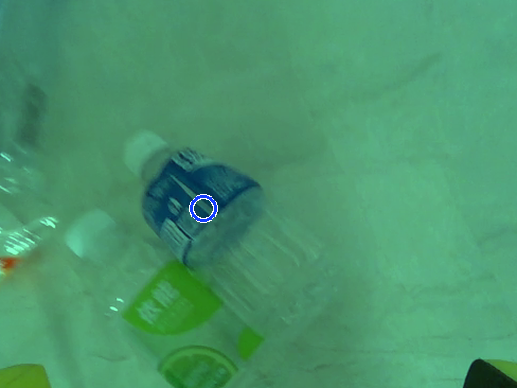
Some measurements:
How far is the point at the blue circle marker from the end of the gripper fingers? Around 14.8 cm.
